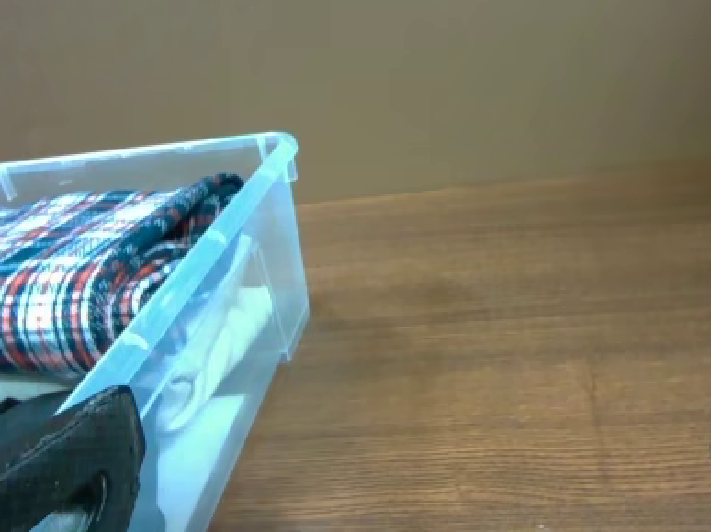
[request] In this image, would the container at 237,276 be right or left of the plaid cloth at 4,290?
[reply] Right
[request] Will moving the gripper forward by 10 cm overshoot the plaid cloth at 4,290 at the fingertips? Write 1 for yes and 0 for no.
[reply] 0
